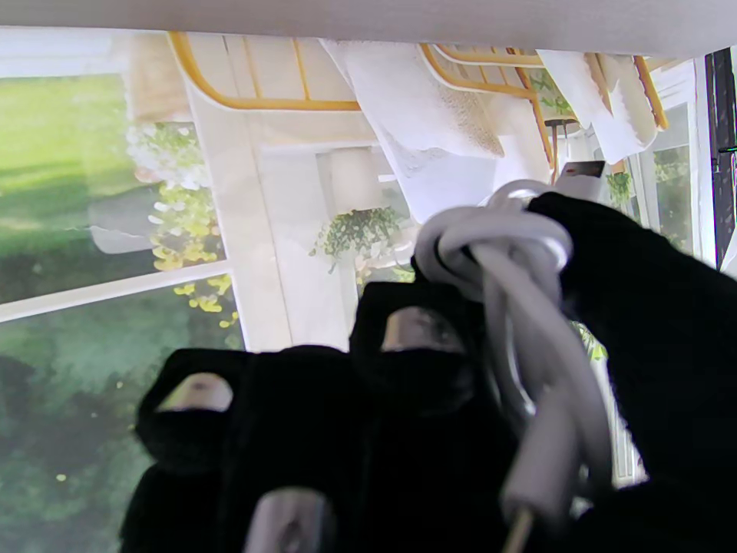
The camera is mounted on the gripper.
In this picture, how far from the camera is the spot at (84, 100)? Its depth is about 12.9 inches.
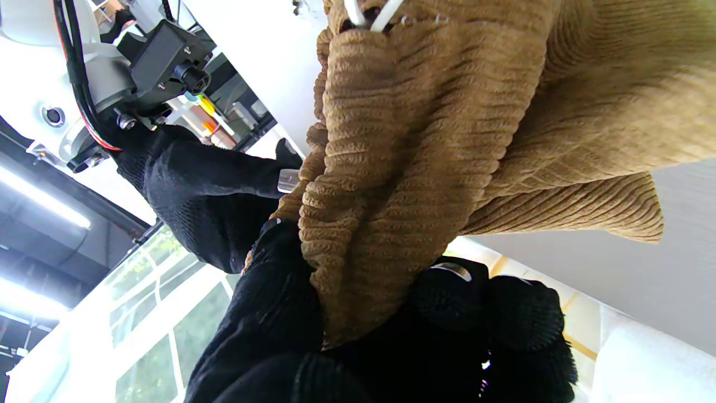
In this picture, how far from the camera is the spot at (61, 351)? Its depth is about 34.8 inches.
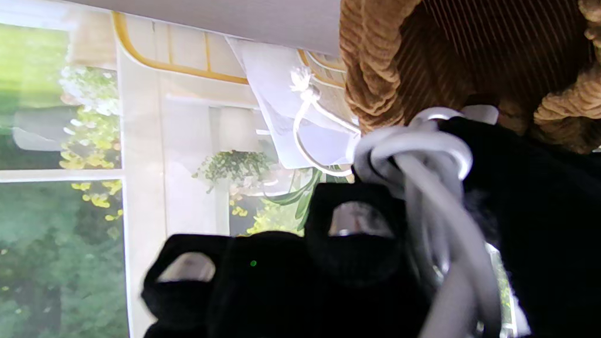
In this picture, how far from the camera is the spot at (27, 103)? Its depth is about 14.0 inches.
